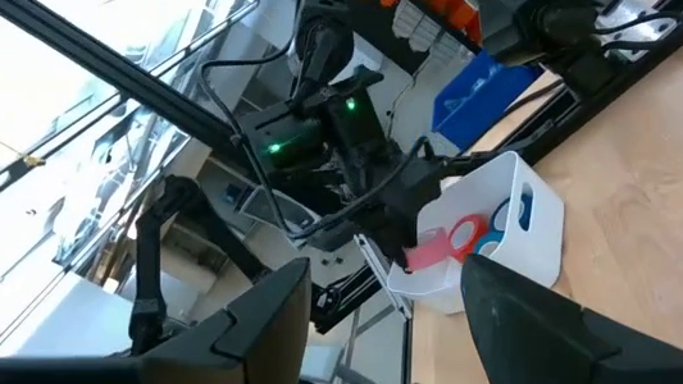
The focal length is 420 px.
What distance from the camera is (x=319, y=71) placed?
1.258 ft

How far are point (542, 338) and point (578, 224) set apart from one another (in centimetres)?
40.4

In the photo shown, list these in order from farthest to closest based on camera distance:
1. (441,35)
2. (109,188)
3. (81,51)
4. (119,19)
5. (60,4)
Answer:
(109,188), (119,19), (60,4), (441,35), (81,51)

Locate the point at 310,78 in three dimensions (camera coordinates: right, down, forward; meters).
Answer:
(-0.028, -0.103, 0.381)

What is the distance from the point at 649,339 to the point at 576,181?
44.9 centimetres

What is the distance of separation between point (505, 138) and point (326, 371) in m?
0.776

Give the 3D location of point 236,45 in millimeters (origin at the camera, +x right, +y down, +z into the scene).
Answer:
(-1243, -1733, 4954)

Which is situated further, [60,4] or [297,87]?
[60,4]

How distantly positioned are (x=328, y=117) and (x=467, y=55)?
99.62 inches

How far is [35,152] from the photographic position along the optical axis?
2.943m

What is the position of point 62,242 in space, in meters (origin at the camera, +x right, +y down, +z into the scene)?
(-2.548, 0.462, 3.767)

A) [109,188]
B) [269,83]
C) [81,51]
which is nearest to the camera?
[81,51]

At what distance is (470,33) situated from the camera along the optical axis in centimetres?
248.5

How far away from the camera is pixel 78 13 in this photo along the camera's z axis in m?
3.319

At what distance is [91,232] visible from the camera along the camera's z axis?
4.010 metres

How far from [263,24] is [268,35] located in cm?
12.6

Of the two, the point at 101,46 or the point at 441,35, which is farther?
the point at 441,35

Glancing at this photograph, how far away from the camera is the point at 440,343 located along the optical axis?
1.642 ft

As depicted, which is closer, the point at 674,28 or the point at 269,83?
the point at 674,28

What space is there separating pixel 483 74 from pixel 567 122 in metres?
2.037

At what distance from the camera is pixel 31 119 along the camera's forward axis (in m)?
3.112

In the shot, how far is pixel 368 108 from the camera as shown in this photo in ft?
1.326

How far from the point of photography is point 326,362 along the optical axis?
1.098 metres
